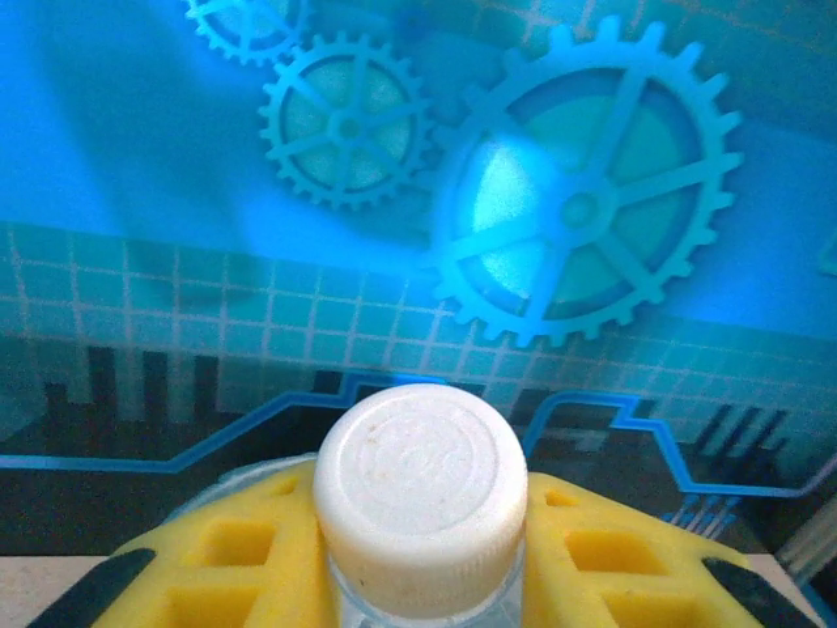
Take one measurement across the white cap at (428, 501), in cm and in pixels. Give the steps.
Actual span ≈ 3.2 cm
Edges: (315, 501), (526, 501)
Apparent span = 526 − 315 = 211 px
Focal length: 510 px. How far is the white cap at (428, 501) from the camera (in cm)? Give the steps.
Depth = focal length × actual span / apparent span = 510 × 3.2 / 211 = 7.7 cm
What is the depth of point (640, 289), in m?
0.493
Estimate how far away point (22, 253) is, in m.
0.379
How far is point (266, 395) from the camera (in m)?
0.489
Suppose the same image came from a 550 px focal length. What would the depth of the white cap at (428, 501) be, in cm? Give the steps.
Depth = focal length × actual span / apparent span = 550 × 3.2 / 211 = 8.3 cm
